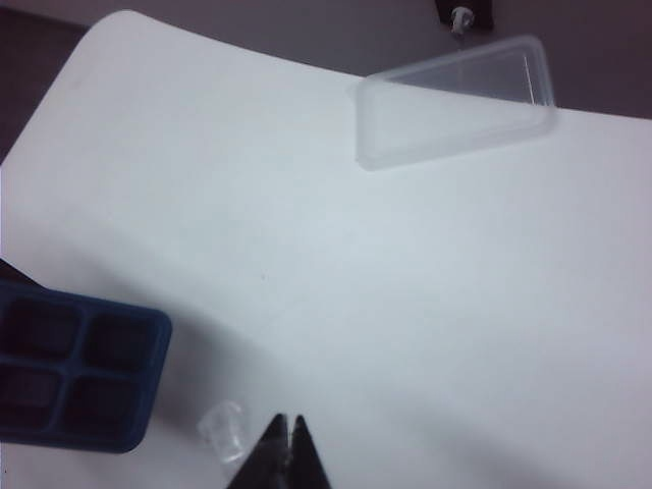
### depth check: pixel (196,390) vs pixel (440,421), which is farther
Pixel (196,390).

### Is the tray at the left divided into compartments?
Yes, it is.

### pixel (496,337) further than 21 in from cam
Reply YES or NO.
NO.

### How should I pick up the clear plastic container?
Gently by its rim, without squeezing hard.

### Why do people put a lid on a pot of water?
A lid traps heat, so the water boils faster.

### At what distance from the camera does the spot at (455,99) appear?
11.7 in.

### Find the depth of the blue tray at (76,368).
8.9 in.

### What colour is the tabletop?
White

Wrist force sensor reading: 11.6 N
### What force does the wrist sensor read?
The wrist sensor reads 11.6 N.

